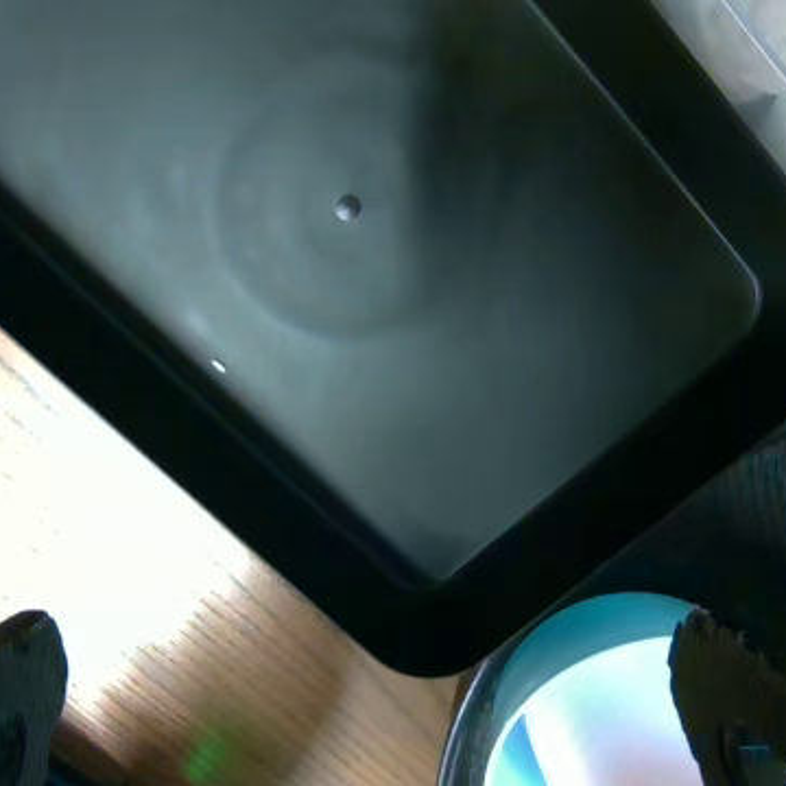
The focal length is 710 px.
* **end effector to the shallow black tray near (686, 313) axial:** 159 millimetres
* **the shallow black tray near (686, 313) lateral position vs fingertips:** 108 millimetres right
